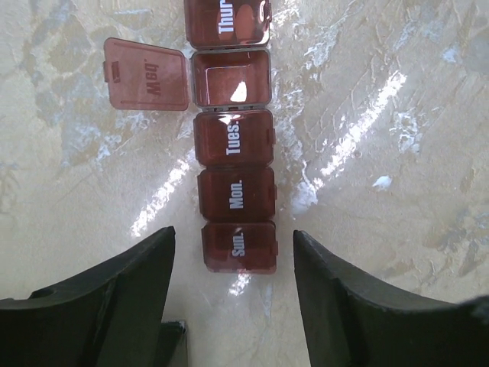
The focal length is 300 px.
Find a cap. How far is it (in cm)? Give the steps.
Pixel: (234, 246)
Opposite edges: (203, 249), (277, 247)
Span in pixels = √((277 − 203)² + (249 − 247)²) = 74 px
True span ≈ 3.9 cm
Distance from the camera = focal length × true span ÷ span in pixels = 300 × 3.9 ÷ 74 = 15.8 cm
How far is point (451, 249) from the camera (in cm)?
18.1
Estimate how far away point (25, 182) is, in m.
0.179
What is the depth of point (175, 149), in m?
0.173
